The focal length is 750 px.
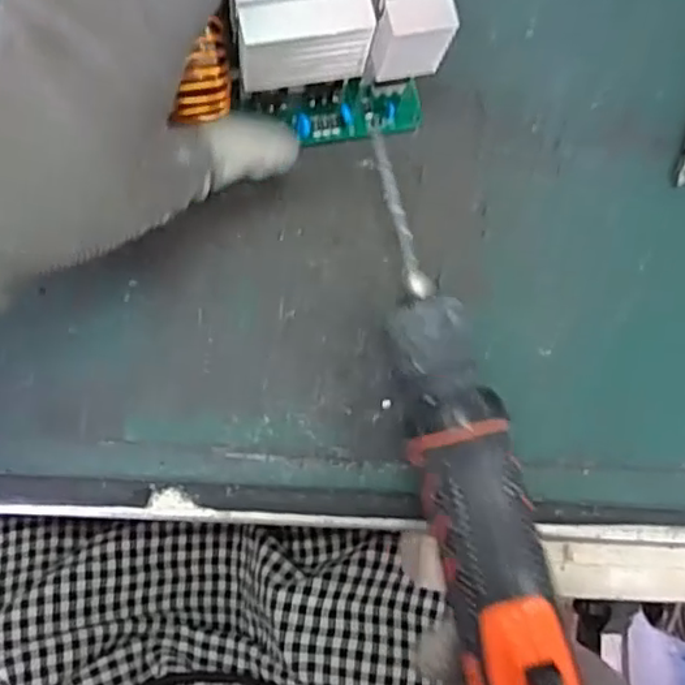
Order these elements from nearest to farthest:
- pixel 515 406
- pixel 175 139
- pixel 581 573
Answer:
pixel 175 139
pixel 515 406
pixel 581 573

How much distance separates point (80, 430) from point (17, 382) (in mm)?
32

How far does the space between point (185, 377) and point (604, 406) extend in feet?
0.584

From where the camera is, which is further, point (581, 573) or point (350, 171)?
point (581, 573)

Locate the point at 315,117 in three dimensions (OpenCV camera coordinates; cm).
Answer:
(-1.2, -9.9, 32.7)

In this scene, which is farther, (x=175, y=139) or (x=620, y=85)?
(x=620, y=85)

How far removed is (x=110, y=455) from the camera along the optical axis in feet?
0.985

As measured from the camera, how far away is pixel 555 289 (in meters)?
0.333

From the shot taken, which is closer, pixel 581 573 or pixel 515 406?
pixel 515 406

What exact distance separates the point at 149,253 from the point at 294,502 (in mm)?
121

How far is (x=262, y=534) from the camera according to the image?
0.499 m

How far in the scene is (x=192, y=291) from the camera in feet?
1.036

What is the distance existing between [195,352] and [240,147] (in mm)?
88

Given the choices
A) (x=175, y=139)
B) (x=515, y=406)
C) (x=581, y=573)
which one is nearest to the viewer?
(x=175, y=139)

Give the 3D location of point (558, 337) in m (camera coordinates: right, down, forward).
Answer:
(0.093, -0.002, 0.328)

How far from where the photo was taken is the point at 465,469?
0.275m

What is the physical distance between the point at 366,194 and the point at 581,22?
133 millimetres

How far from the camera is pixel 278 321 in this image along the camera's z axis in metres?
0.317

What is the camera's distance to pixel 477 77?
341 millimetres

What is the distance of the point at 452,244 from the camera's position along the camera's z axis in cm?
32.8

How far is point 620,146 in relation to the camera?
0.345 metres

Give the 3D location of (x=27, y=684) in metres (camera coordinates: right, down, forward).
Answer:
(-0.186, 0.202, 0.444)

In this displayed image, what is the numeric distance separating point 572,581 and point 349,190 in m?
0.213
